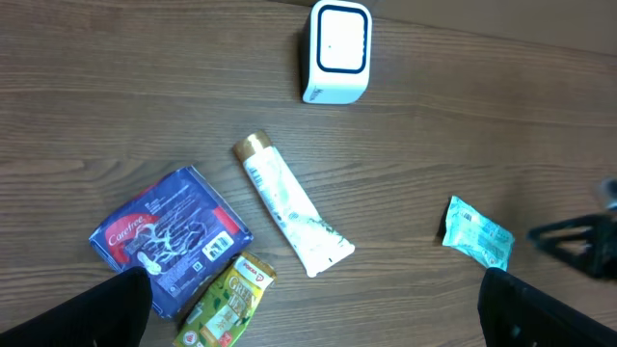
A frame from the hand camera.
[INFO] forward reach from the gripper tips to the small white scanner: 38.4 cm.
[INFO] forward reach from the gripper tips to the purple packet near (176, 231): 21.3 cm.
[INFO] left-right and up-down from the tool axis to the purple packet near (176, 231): Left 14.8 cm and down 13.8 cm.
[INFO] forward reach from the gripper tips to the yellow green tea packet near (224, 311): 18.5 cm.
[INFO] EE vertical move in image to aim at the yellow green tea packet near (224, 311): Down.
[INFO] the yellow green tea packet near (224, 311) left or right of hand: Left.
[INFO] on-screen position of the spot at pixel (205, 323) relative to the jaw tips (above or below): Below.
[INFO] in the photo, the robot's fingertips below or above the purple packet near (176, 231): Below.
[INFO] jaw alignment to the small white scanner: Right 3.3 cm and up 4.4 cm.
